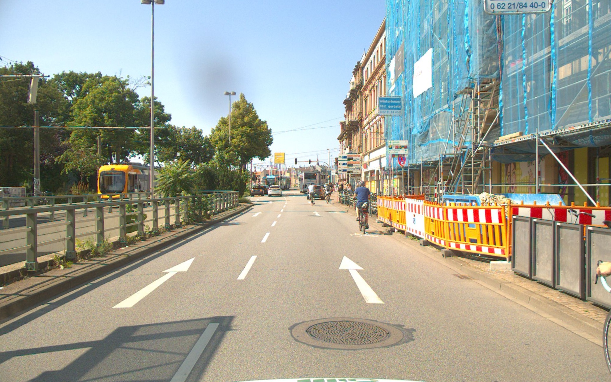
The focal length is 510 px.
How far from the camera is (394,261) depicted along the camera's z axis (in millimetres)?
11255

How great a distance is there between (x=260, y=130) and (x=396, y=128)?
4079 cm

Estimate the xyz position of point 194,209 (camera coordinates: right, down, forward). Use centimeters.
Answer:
(-479, 83, 2115)

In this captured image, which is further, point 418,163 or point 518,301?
point 418,163

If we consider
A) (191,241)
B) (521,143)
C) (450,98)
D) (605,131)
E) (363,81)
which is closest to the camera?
(605,131)

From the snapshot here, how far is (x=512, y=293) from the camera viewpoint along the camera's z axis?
7952 millimetres

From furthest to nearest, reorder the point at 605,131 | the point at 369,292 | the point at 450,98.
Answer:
the point at 450,98 > the point at 605,131 > the point at 369,292

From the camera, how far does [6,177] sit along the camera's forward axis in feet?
145

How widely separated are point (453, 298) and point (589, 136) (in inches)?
239

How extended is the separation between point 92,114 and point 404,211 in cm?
5730

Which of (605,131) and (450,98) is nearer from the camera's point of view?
(605,131)

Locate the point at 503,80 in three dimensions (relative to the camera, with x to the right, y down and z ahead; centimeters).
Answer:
(588, -311, 1563)

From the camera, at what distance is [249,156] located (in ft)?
240

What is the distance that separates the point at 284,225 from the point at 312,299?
526 inches

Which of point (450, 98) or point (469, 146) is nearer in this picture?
point (469, 146)

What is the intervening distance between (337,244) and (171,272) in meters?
5.73

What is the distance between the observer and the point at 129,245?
13.5 metres

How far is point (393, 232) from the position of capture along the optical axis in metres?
17.7

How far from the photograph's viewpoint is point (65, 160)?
4779 cm

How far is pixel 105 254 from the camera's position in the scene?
11411 mm

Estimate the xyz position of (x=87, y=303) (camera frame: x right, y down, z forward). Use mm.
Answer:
(-3107, 1531, 7159)

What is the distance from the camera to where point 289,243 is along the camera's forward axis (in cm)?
1433

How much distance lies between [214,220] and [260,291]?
55.1 feet
